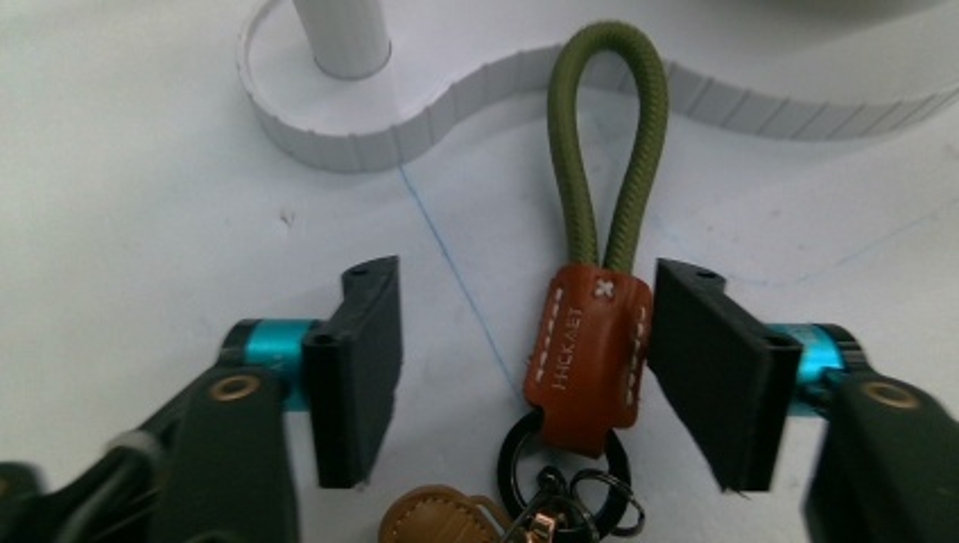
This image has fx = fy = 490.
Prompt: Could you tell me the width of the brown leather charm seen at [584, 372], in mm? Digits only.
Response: 23

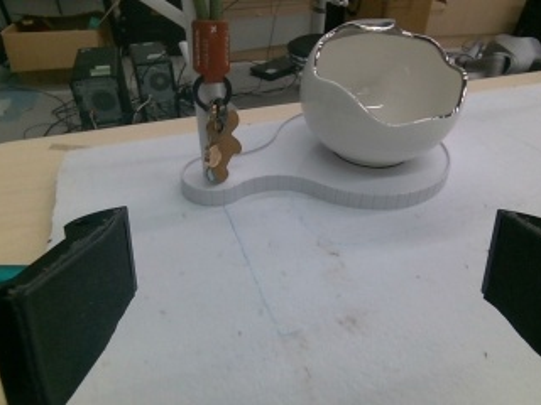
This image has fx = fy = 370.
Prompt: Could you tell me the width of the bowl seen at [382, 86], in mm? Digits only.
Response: 124

